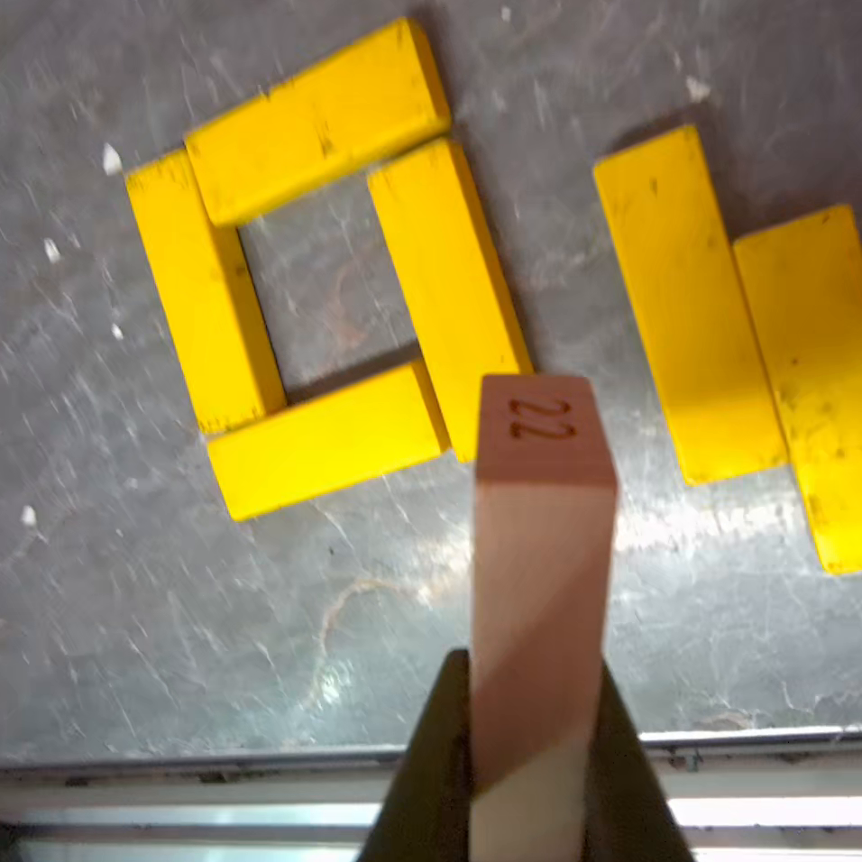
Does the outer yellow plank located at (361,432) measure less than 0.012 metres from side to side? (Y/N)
N
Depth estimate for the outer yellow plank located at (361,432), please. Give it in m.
Approximately 0.204 metres
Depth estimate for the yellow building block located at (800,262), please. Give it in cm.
Approximately 16.2 centimetres
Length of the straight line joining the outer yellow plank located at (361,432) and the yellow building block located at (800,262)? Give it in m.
Approximately 0.143 metres
